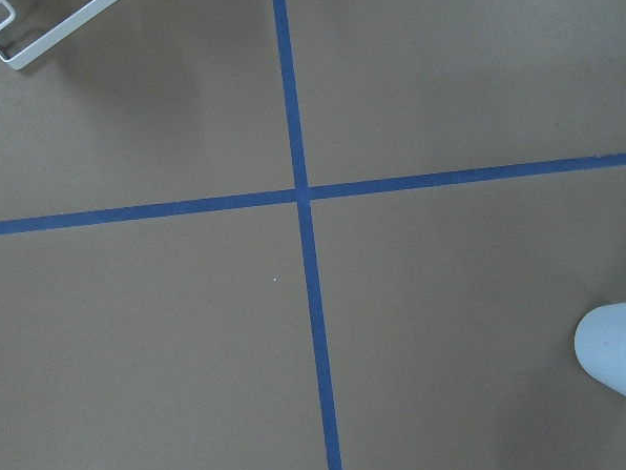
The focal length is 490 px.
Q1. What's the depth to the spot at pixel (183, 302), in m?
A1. Looks like 0.363 metres.

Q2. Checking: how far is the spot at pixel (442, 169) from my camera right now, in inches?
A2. 14.8 inches, roughly.

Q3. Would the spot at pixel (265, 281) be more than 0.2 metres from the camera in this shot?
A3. Yes.

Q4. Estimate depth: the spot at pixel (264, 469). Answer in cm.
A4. Its depth is about 35.6 centimetres.

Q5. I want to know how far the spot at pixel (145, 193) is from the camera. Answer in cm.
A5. Estimated at 36.9 centimetres.

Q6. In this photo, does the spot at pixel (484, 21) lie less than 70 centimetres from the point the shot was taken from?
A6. Yes.

